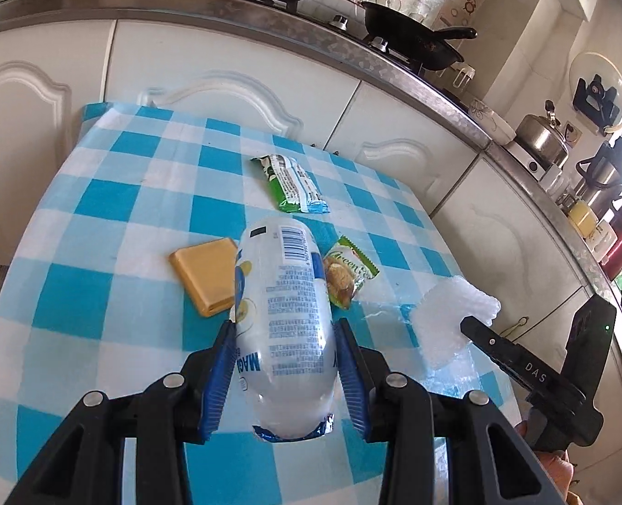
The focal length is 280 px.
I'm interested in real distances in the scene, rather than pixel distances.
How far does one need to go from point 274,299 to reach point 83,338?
0.460ft

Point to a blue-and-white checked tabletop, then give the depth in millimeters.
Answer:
(115,250), 185 millimeters

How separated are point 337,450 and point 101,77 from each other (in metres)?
0.544

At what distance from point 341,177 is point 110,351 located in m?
0.412

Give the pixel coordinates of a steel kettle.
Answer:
(542, 135)

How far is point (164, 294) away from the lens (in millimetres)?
185

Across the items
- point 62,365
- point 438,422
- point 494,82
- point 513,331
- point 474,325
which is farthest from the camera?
point 494,82

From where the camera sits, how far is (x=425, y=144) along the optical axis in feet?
1.853

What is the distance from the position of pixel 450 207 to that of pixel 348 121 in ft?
1.338

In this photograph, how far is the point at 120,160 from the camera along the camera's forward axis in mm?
248

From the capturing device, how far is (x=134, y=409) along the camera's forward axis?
0.062 meters

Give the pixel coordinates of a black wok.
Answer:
(409, 36)

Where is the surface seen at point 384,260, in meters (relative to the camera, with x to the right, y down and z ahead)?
(0.095, 0.010, 0.352)

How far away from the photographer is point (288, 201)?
0.325m

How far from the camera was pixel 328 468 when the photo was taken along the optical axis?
0.155 meters

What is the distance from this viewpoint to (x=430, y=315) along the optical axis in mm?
255

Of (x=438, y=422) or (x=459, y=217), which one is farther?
(x=459, y=217)

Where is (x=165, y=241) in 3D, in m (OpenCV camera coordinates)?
(-0.123, -0.010, 0.216)

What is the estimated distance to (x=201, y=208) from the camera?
0.261 metres

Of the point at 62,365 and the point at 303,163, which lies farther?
the point at 303,163
